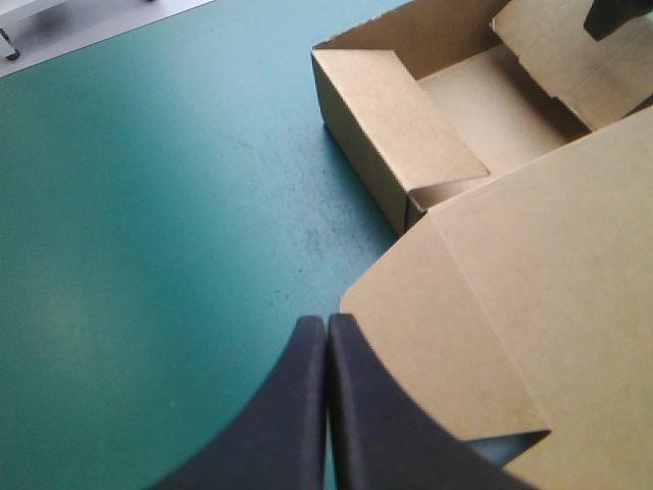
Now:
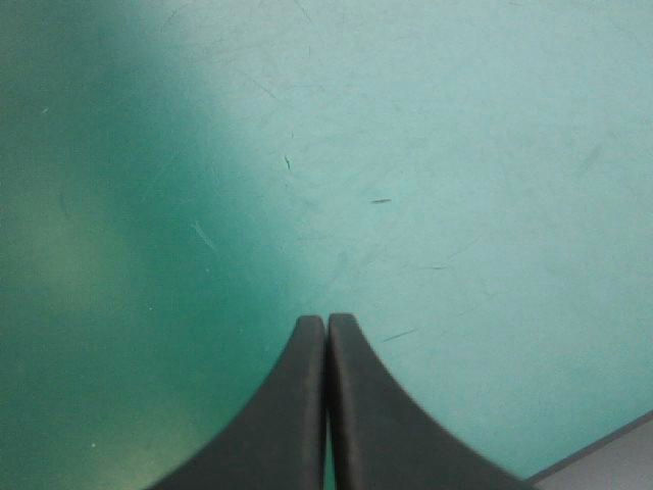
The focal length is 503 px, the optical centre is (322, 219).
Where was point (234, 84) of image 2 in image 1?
hidden
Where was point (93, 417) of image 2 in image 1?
out of view
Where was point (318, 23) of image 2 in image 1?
hidden
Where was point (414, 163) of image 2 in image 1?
hidden
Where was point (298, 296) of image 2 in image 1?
out of view
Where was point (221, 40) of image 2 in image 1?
hidden
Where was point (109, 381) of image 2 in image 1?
out of view
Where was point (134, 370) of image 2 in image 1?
out of view
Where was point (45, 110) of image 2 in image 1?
[172, 405]
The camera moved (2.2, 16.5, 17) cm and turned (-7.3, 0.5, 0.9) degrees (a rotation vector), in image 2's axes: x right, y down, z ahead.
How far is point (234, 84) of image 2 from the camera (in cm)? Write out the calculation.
Same point in image 1: hidden, so can't triangulate
Depth by eye ≈ 27.4 cm
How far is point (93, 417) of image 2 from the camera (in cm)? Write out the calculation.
Same point in image 1: out of view, so can't triangulate
Depth by eye ≈ 21.8 cm
